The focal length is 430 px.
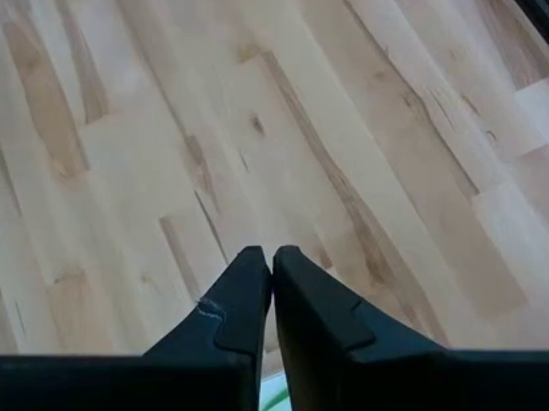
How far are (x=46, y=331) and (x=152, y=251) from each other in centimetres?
12.9

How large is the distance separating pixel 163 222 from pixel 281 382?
181mm

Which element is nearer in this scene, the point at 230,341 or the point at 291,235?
the point at 230,341

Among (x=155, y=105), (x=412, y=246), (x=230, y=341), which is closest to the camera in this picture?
(x=230, y=341)

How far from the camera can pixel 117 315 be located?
1.306ft

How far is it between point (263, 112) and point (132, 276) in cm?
20.5

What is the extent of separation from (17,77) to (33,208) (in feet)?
0.511

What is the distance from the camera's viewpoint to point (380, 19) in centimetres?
43.8

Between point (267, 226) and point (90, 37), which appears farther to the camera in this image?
point (90, 37)

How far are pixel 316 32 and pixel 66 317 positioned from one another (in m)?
0.378

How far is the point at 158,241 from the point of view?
0.409 metres

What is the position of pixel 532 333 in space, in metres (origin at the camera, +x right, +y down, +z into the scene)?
(0.212, 0.106, 0.376)

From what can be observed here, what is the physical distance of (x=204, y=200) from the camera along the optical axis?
0.414 meters

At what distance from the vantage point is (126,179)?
42.3 centimetres

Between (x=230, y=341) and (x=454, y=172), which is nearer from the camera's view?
(x=230, y=341)

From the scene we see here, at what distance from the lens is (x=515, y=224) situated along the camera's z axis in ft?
1.290

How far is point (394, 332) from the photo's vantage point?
2.61 inches

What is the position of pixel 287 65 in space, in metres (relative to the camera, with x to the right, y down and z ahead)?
(0.013, -0.142, 0.435)

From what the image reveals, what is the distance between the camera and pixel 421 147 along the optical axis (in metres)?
0.411

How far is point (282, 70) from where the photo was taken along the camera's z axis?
1.427 feet

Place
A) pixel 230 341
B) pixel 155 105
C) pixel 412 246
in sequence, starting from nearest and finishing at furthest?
1. pixel 230 341
2. pixel 412 246
3. pixel 155 105

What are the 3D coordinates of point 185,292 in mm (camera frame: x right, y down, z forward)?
(-84, 82, 399)

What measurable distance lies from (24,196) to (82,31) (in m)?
0.196
